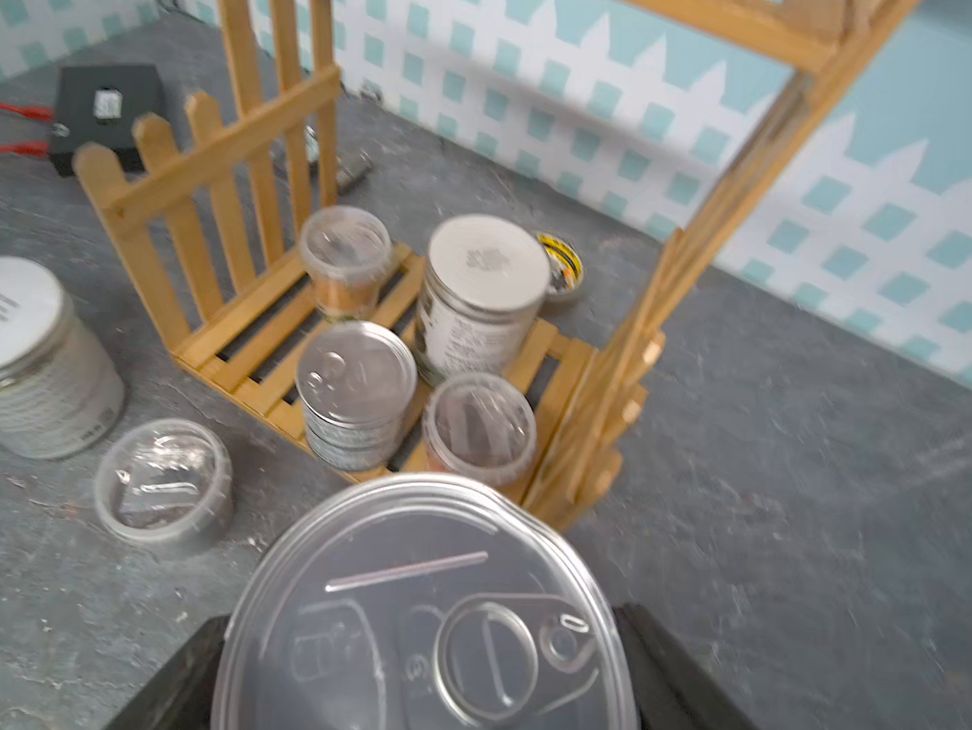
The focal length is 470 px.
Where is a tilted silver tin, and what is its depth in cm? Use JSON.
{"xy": [422, 653], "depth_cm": 8.2}
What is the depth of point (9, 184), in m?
0.458
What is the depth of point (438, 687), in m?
0.080
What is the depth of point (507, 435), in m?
0.289
